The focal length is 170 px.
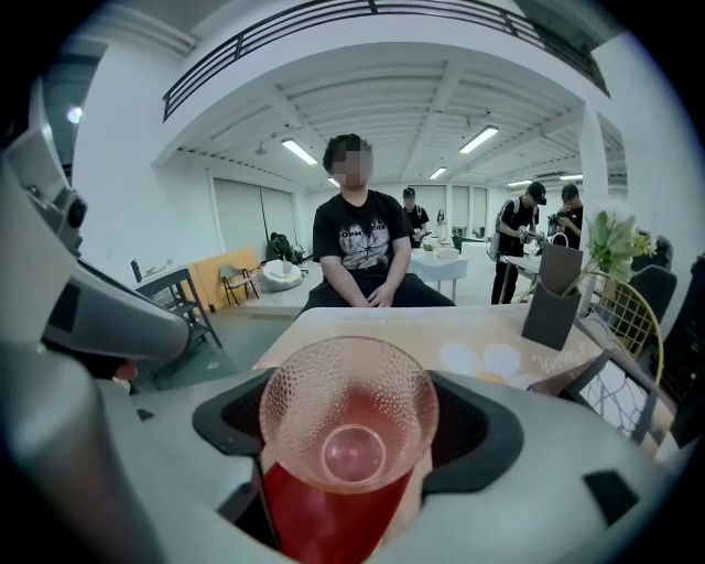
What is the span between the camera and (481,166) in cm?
315.6

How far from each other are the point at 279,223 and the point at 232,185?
5.594 ft

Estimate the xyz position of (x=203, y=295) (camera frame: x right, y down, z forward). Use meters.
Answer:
(-2.278, 0.154, 2.016)

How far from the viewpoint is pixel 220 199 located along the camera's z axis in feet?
8.305

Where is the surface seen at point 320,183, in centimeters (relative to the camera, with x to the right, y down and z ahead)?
(-100.1, -308.5, 449.4)

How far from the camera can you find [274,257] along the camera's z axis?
3547mm

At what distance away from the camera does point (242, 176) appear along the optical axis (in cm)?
277.1

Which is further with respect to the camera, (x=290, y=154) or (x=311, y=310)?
(x=290, y=154)

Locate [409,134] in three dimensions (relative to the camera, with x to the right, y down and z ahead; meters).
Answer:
(1.028, -2.772, 2.344)

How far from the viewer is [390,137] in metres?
2.455

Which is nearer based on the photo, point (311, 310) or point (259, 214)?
point (311, 310)

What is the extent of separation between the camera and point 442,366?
0.199m

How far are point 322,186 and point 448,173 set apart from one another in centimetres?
390.6

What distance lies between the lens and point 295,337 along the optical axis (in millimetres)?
294

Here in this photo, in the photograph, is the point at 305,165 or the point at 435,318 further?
the point at 305,165

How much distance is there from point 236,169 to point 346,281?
383.9 centimetres

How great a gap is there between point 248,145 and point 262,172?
1.320m

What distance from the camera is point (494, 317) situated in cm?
27.2

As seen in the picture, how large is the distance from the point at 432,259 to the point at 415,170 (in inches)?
157.20

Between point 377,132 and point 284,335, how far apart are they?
3.486 m

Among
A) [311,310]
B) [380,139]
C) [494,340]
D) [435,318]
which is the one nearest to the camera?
[494,340]

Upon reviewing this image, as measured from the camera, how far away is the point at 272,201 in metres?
4.028

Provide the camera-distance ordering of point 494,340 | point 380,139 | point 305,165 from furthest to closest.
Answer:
point 305,165
point 380,139
point 494,340
